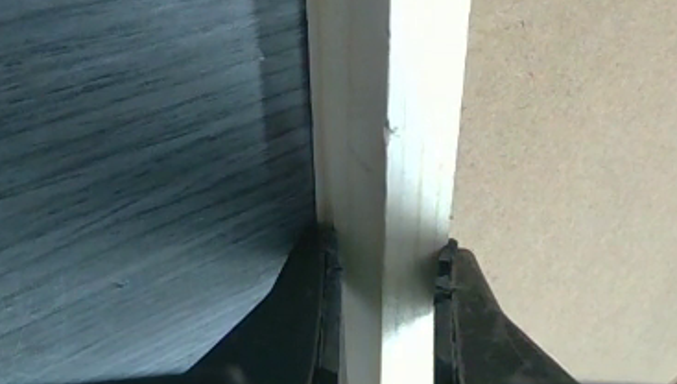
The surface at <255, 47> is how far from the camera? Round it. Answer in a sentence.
Relative to the camera, the surface at <255, 47> sits at a depth of 12 centimeters.

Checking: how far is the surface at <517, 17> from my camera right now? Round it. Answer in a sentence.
From where the picture was taken, the surface at <517, 17> is about 14 centimeters away.

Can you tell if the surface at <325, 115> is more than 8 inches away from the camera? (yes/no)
no

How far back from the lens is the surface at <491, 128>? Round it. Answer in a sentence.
Relative to the camera, the surface at <491, 128> sits at a depth of 16 centimeters.

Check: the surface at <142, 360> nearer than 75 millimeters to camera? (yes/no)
no

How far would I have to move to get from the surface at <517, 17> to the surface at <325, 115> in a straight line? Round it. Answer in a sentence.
The surface at <517, 17> and the surface at <325, 115> are 4 centimeters apart.

